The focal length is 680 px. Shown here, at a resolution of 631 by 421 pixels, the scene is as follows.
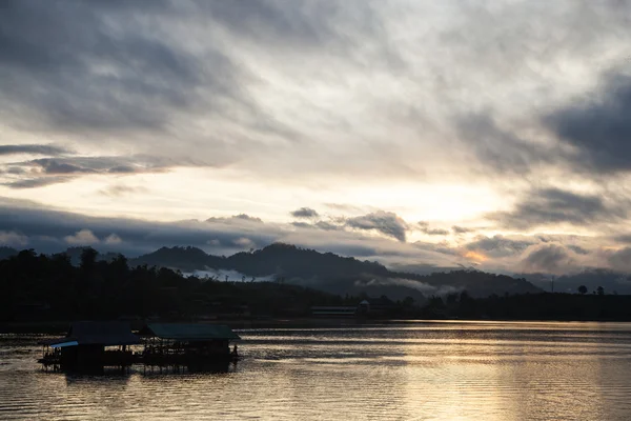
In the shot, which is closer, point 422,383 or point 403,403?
point 403,403

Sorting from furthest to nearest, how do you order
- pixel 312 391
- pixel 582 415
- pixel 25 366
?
pixel 25 366 > pixel 312 391 > pixel 582 415

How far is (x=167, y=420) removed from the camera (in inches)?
1796

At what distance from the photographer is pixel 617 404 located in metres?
55.6

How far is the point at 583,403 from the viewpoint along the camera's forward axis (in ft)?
183

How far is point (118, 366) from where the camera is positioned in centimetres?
7650

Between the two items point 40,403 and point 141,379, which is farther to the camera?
point 141,379

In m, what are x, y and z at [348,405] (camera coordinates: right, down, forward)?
(2.53, 14.91, 52.19)

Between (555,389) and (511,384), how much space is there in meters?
4.58

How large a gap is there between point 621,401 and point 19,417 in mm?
46931

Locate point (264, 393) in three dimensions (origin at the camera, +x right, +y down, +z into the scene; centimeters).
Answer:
(-436, 1558, 5831)

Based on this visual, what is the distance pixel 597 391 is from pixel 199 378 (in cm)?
3810

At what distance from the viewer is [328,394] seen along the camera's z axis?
5831cm

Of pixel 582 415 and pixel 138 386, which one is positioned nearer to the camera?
pixel 582 415

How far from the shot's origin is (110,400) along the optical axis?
53.5 metres

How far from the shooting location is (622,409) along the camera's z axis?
52875mm

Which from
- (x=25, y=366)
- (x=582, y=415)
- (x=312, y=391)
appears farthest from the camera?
(x=25, y=366)

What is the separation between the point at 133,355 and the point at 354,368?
25.4 m

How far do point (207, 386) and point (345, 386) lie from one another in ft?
41.0

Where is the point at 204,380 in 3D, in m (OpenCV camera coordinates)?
(-10.74, 16.43, 66.06)

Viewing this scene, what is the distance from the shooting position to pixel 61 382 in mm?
62469

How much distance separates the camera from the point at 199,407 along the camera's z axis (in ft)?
165

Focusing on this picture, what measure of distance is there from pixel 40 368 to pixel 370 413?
132 feet
